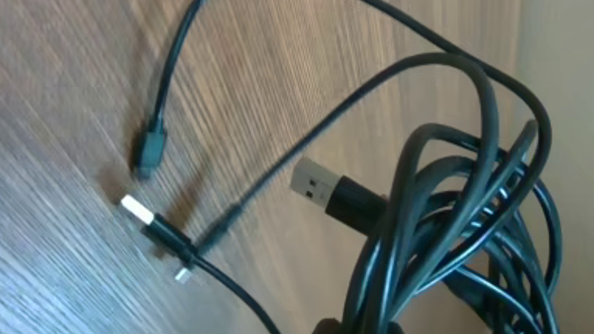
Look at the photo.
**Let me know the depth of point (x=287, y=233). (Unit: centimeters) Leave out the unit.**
29.8

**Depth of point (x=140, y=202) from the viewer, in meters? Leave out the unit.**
0.211

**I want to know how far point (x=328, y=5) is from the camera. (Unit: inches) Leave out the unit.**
10.1

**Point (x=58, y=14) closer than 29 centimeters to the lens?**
yes

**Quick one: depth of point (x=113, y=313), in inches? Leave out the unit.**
8.6

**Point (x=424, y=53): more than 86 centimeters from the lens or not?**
no

